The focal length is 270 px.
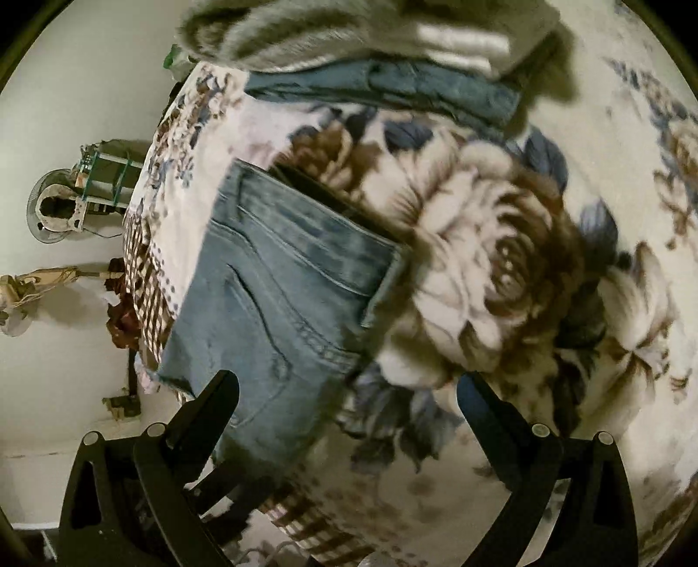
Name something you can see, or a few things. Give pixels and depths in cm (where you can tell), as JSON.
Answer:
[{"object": "pants", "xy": [279, 297]}, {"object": "fan", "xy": [52, 209]}, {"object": "blanket", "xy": [501, 271], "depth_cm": 17.1}]

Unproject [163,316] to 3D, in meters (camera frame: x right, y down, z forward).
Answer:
(-0.335, 0.041, 0.404)

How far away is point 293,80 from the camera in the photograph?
0.222m

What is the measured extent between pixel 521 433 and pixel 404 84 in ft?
0.761

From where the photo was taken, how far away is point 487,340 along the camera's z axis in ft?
0.576

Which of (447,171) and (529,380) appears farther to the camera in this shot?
(447,171)

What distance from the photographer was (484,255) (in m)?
0.178

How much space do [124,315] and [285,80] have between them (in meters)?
1.855

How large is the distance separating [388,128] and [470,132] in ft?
0.251

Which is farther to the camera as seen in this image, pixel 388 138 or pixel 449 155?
pixel 388 138

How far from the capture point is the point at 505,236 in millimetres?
169

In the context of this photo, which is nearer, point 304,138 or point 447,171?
point 447,171

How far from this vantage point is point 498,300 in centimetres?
17.2

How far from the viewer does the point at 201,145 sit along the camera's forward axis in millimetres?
376

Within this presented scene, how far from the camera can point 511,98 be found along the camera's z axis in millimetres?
121

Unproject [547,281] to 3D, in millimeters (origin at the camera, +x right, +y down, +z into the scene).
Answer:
(146, -10, 155)

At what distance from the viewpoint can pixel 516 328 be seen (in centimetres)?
16.6

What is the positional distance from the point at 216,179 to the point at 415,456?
1.403 ft
